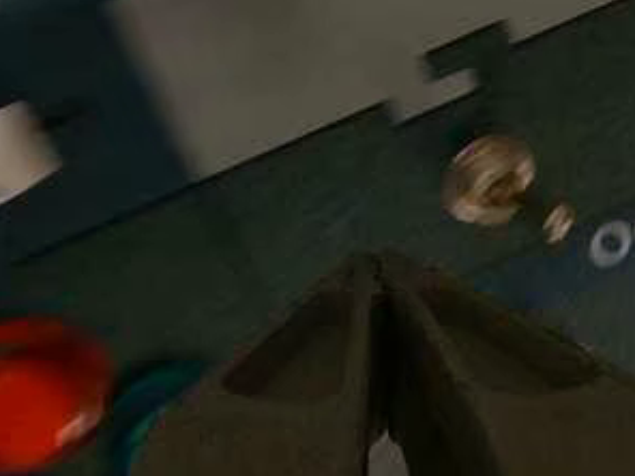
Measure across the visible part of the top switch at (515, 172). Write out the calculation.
Actual size ≈ 1.7 cm
Endpoints: (504, 223), (523, 142)
Size in the image = √((523 − 504)² + (223 − 142)²) = 83 px
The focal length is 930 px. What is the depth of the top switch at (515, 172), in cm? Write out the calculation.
Distance = focal length × actual size ÷ size in the image = 930 × 1.7 ÷ 83 = 19.0 cm
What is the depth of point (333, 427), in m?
0.084
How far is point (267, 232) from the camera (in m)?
0.176
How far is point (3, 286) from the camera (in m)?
0.171
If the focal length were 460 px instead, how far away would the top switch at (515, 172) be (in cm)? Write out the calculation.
Distance = focal length × actual size ÷ size in the image = 460 × 1.7 ÷ 83 = 9.4 cm
